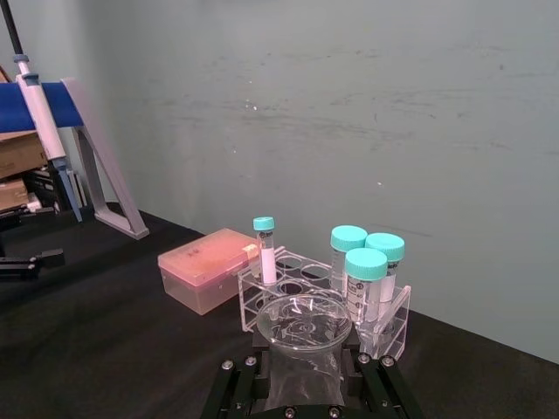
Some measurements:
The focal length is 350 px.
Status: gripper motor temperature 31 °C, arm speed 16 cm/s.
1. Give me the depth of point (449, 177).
59.9 cm.
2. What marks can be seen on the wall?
The wall has faint dark scuffs and scratches and a few small pale specks.
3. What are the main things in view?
Clear cup, capped tubes, clear rack, pink box, pipette, stand, gripper
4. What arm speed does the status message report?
The arm speed is reported as 16 cm/s.
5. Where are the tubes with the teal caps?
They are standing in the clear plastic rack.
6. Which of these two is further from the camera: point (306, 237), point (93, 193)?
Point (306, 237).
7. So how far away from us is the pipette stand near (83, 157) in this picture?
61.9 cm.
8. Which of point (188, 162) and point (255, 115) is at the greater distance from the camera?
Point (188, 162).
